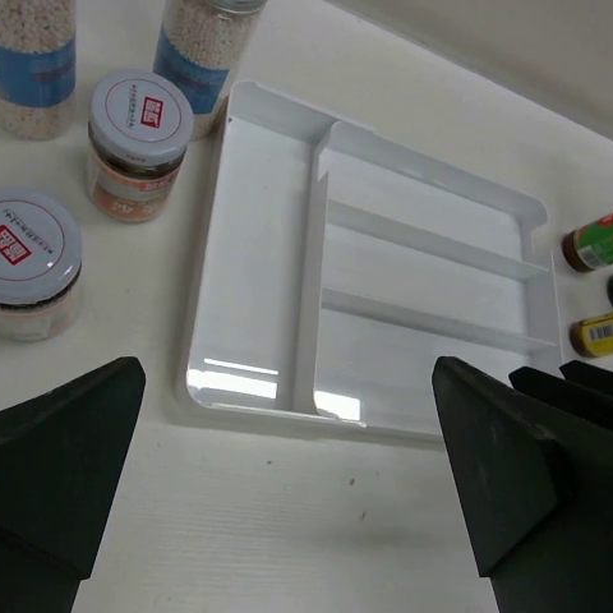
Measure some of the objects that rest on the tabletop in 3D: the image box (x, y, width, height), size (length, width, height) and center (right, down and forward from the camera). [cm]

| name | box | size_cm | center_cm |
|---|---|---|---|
| glass jar | [87, 70, 106, 152] | [6.1, 5.7, 9.5] | [-11.8, -10.1, 34.0] |

